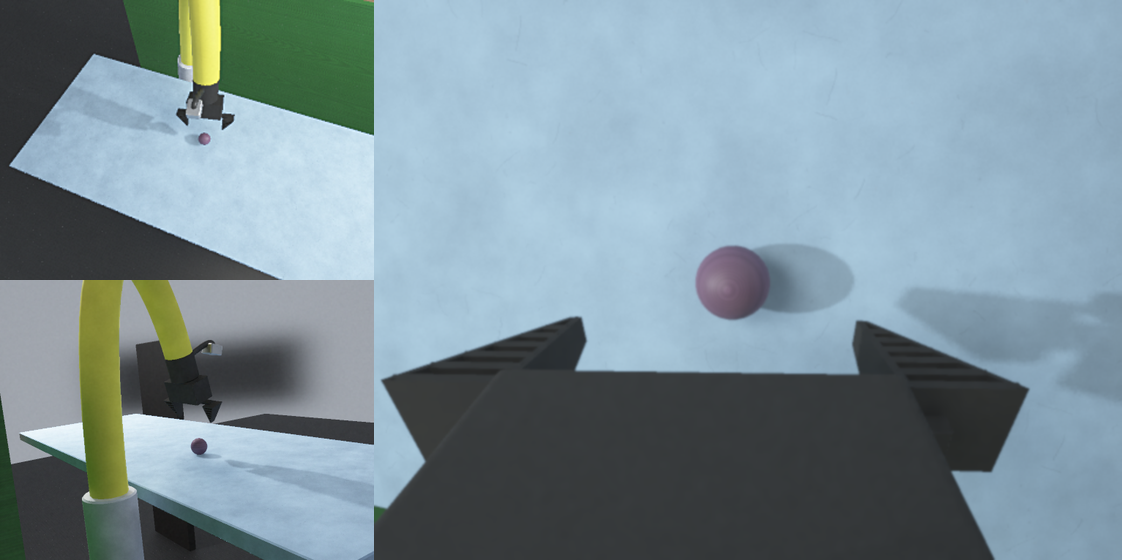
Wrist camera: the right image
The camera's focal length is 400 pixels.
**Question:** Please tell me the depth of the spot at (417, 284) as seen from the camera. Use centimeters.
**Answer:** 25.3 cm from the camera.

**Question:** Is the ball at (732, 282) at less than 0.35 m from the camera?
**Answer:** Yes.

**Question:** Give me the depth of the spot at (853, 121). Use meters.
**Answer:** It's roughly 0.214 m from the lens.

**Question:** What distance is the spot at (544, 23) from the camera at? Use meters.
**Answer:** Approximately 0.218 m.

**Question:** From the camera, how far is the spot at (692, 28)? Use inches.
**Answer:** The camera is 8.4 in from the spot at (692, 28).

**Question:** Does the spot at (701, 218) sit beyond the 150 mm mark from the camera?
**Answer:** Yes.

